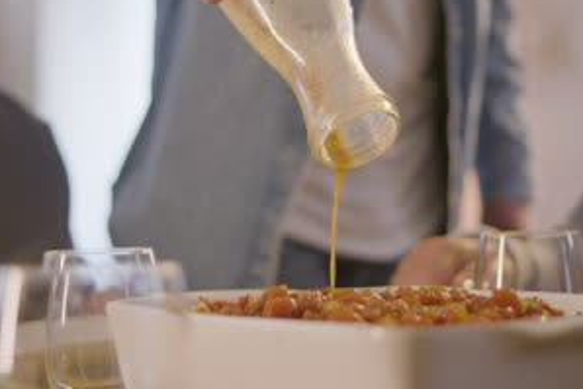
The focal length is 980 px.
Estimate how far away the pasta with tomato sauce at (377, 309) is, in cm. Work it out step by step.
Edges: (193, 304), (560, 309)
Real size ≈ 20.6 cm
Size in the image = √((560 − 193)² + (309 − 304)²) = 367 px
Depth = focal length × real size ÷ size in the image = 980 × 20.6 ÷ 367 = 55.0 cm
